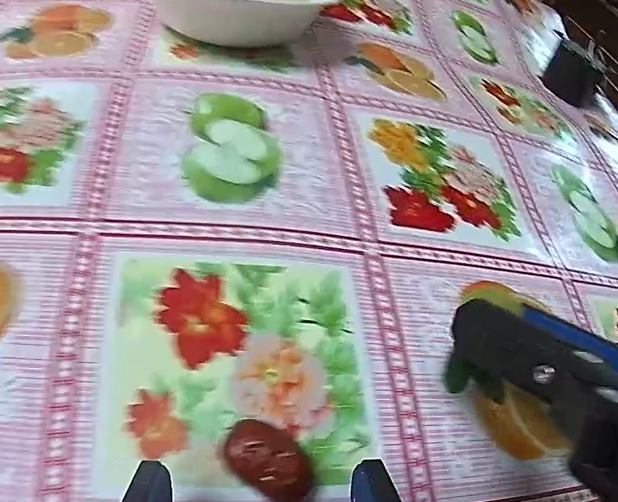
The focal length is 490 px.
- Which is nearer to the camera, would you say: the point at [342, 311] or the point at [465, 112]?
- It looks like the point at [342, 311] is nearer.
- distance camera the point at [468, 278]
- It's about 23.2 centimeters away.
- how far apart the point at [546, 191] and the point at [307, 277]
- Somewhere around 20.5 centimeters.
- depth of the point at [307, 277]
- About 20.4 centimeters.
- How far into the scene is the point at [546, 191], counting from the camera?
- Close to 31.2 centimeters.
